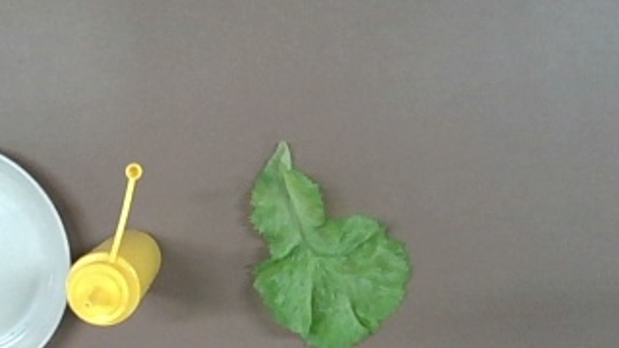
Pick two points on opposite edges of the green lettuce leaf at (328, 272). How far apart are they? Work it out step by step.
Real span: about 14.1 cm
Opposite edges: (252, 207), (383, 319)
Apparent span = sqrt((383 - 252)^2 + (319 - 207)^2) = 172 px
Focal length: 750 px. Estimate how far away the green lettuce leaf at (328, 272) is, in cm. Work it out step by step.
Distance from the camera = focal length * real span / apparent span = 750 * 14.1 / 172 = 61.5 cm
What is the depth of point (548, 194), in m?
0.598
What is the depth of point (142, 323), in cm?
62.3
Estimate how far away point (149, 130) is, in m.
0.598
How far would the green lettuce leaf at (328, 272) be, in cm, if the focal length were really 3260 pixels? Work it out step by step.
Distance from the camera = focal length * real span / apparent span = 3260 * 14.1 / 172 = 267.2 cm
